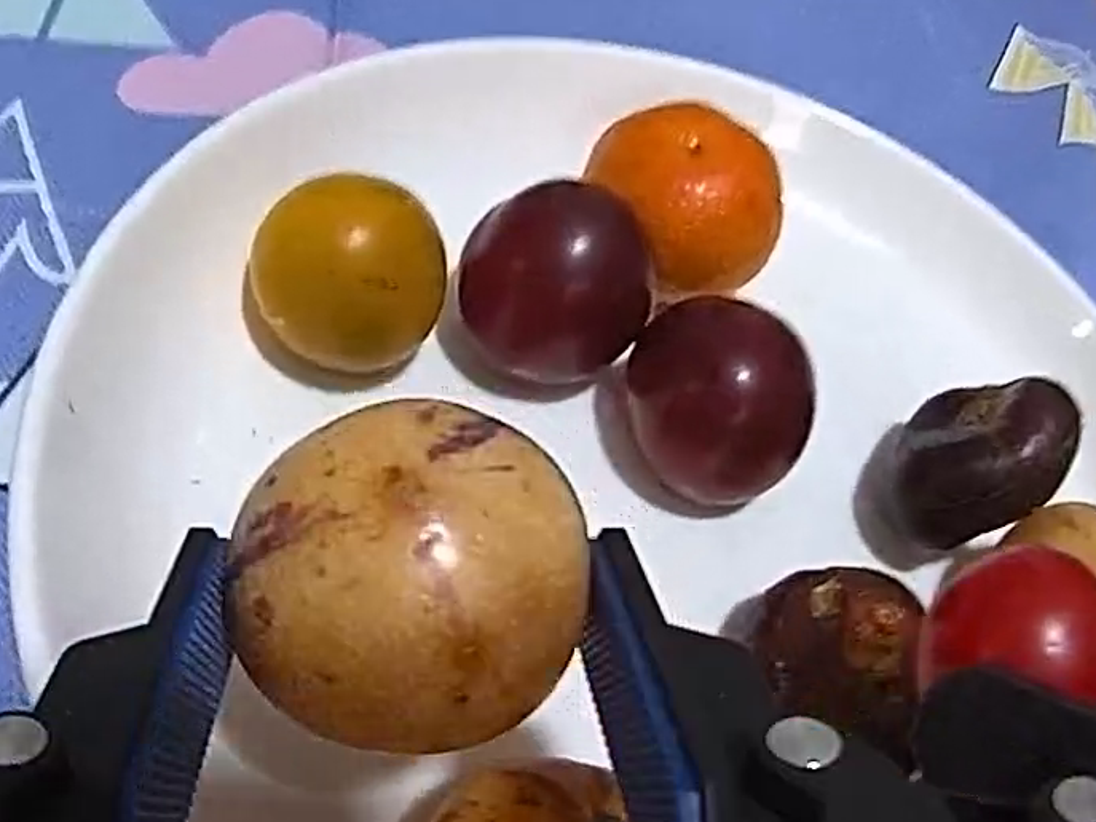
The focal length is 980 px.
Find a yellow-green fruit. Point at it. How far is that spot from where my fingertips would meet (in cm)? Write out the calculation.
Where the fingertips would meet: at (400, 570), depth ~ 13.1 cm
Yellow-green fruit: at (348, 270), depth ~ 17.6 cm
Ahead = object depth - fingertip depth = 17.6 - 13.1 = 4.5 cm
Right of the fingertips ~ -0.9 cm
Down from the fingertips ~ -4.3 cm
Total distance = sqrt(ahead**2 + right**2 + down**2) = sqrt(4.5**2 + (-0.9)**2 + (-4.3)**2) = 6.3 cm
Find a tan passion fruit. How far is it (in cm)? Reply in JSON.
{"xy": [407, 576], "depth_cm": 9.9}
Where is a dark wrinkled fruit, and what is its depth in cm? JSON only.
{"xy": [970, 462], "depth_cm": 16.8}
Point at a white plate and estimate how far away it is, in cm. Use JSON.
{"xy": [930, 286], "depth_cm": 23.6}
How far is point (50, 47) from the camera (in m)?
0.26
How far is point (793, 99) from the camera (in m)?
0.25
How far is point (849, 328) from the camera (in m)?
0.23
